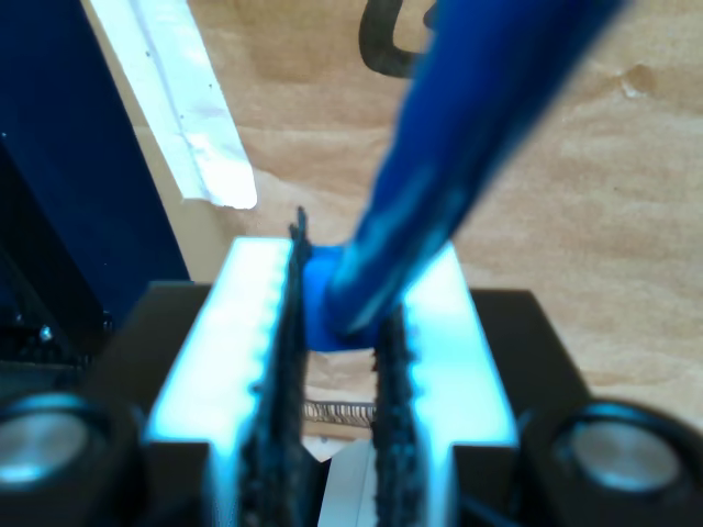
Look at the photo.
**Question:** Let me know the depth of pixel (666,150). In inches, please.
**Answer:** It's about 11.4 inches away.

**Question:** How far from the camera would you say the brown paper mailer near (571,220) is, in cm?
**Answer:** Close to 32.7 centimetres.

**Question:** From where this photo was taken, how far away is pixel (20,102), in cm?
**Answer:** That's 38.9 centimetres.

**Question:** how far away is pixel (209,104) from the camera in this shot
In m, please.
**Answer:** Its depth is about 0.321 metres.

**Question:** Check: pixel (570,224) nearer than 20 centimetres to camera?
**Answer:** No

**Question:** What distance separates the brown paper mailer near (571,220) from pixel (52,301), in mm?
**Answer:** They're about 354 millimetres apart.

